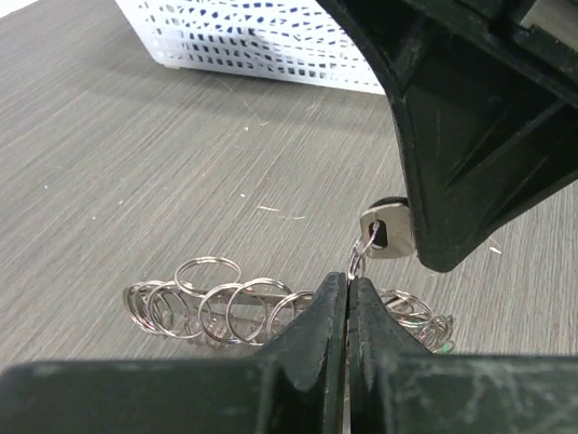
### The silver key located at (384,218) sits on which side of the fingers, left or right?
right

